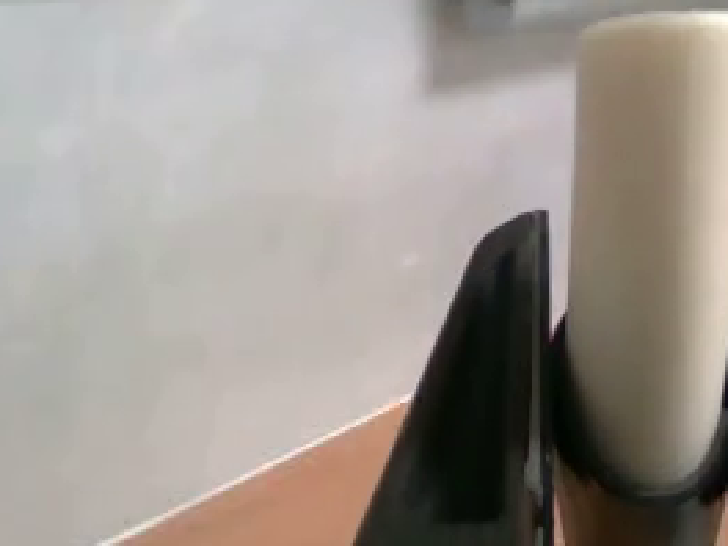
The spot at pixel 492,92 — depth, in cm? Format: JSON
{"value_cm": 85.3}
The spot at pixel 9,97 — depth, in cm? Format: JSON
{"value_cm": 60.9}
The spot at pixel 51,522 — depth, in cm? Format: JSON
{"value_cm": 73.1}
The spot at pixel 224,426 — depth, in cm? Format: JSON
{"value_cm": 80.0}
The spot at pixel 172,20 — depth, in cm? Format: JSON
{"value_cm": 65.0}
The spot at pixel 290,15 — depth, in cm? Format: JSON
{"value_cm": 69.9}
